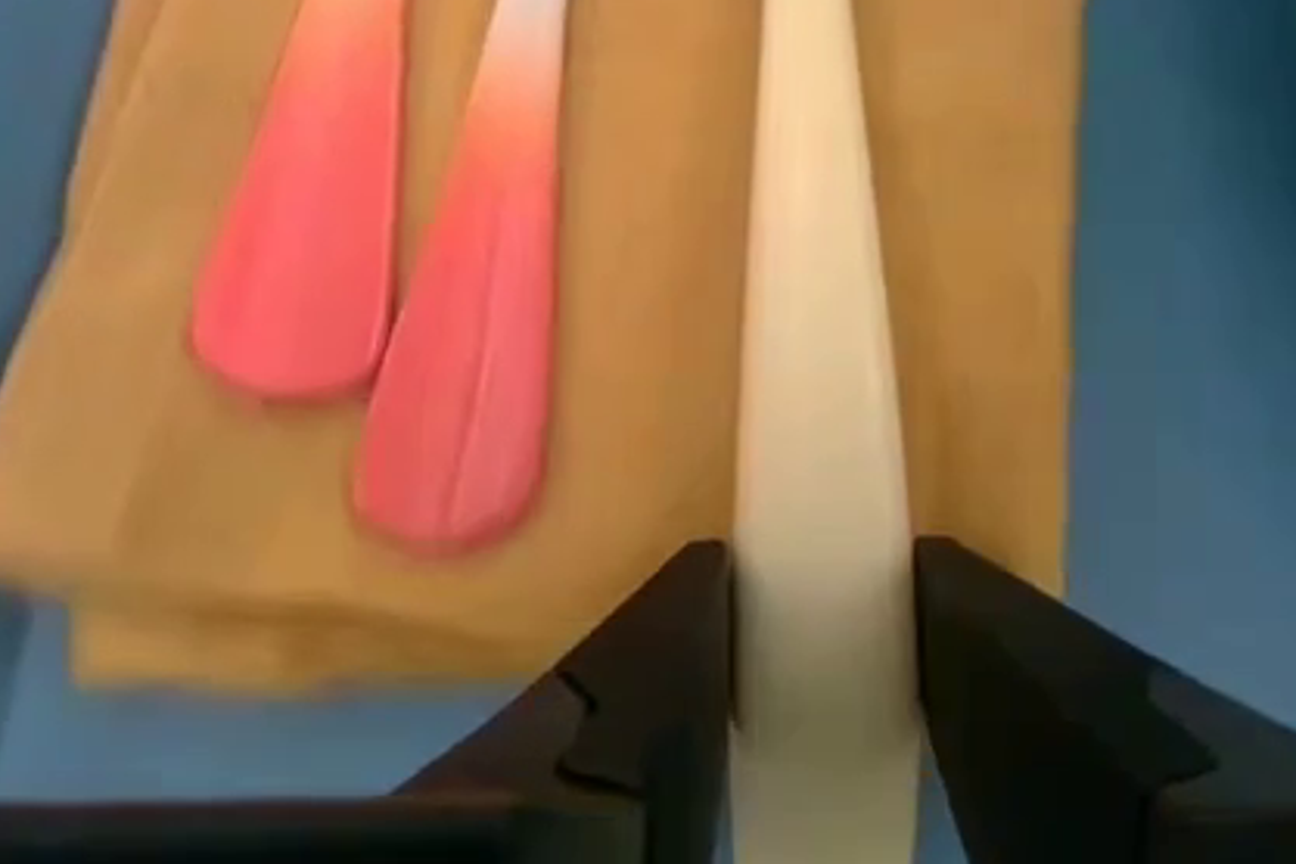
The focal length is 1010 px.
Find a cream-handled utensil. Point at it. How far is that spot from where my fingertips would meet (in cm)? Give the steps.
Where the fingertips would meet: at (810, 571), depth: about 11.0 cm
Cream-handled utensil: at (825, 386), depth: about 10.4 cm
Ahead = object depth - fingertip depth = 10.4 - 11.0 = -0.6 cm
Right of the fingertips: about 0.1 cm
Down from the fingertips: about -2.0 cm
Total distance = sqrt(ahead^2 + right^2 + down^2) = sqrt((-0.6)^2 + 0.1^2 + (-2.0)^2) = 2.1 cm
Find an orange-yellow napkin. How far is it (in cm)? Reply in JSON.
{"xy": [660, 231], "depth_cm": 11.6}
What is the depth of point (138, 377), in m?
0.110
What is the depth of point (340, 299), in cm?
11.3
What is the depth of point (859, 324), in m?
0.106
